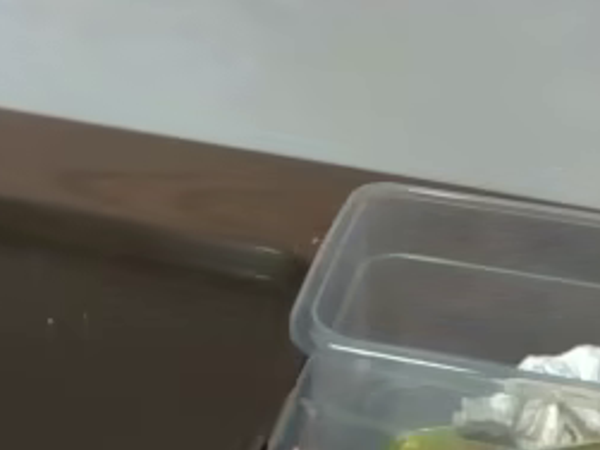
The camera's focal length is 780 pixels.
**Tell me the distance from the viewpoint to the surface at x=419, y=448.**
about 28.8 cm

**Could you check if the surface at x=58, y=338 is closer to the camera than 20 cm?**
no

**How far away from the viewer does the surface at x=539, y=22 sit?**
about 52.6 cm

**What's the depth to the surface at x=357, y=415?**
about 28.5 cm

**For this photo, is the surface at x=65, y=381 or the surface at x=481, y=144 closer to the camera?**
the surface at x=65, y=381

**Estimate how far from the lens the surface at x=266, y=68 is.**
about 59.9 cm

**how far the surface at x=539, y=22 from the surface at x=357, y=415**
about 34.9 cm

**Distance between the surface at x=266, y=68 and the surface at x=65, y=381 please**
about 30.6 cm

